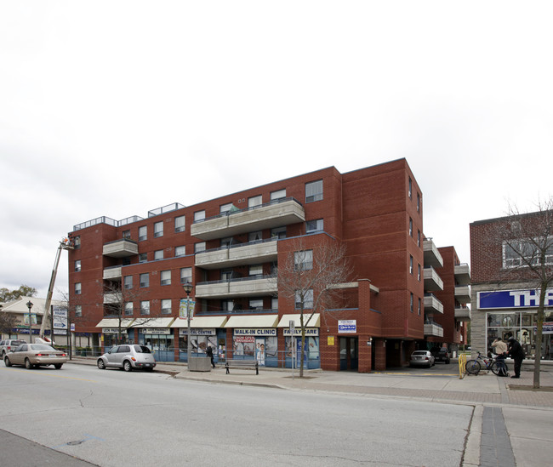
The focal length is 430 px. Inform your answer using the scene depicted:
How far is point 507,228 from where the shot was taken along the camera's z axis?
17.8 meters

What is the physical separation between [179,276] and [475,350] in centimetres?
2465

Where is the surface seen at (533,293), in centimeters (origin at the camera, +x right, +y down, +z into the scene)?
(1410, 331, 2367)

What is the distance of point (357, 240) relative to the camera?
105 ft

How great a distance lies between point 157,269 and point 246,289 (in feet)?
37.4

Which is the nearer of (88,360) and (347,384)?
(347,384)

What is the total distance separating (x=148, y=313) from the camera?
40.7 meters

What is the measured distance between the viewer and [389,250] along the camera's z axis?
30750mm

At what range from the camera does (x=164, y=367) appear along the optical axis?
91.7 feet

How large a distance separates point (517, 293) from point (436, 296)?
94.9ft

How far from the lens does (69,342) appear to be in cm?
3862

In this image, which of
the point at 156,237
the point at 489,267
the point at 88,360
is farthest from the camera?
the point at 156,237

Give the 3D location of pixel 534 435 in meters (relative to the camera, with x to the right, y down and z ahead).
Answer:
(4.95, 3.88, 8.28)

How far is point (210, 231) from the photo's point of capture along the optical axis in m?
36.7

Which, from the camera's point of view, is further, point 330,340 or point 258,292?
point 258,292

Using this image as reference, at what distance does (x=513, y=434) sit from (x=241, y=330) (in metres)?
25.4

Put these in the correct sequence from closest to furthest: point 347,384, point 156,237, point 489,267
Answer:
point 347,384
point 489,267
point 156,237

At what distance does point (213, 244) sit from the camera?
39406 millimetres

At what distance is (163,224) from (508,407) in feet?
121

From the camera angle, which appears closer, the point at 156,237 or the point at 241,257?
the point at 241,257

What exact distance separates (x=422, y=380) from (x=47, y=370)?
776 inches

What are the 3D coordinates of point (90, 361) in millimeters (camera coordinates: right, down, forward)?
(-14913, 10238, 34656)

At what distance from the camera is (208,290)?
35812mm
